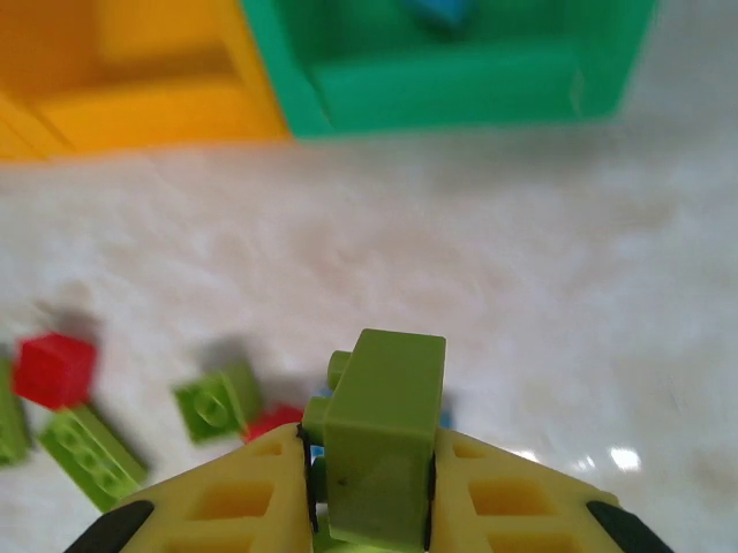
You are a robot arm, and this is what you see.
Which object, the green bin at <461, 86> or the lime green brick at <386, 427>, has more distance to the camera?
A: the lime green brick
B: the green bin
B
Which object, point <307, 164> or point <240, 84>, has more distance to the camera?
A: point <240, 84>
B: point <307, 164>
B
Which object, point <537, 225> or point <63, 442>, has more distance to the camera?
A: point <537, 225>
B: point <63, 442>
B
How far does the red brick at <52, 369> lie from the point of view of this shot?
A: 23.4 centimeters
B: 85.4 centimeters
C: 44.7 centimeters
A
Work out how far the red brick at <52, 369> is from the green bin at <461, 86>.
A: 14.3 centimeters
B: 24.0 centimeters
C: 40.5 centimeters
B
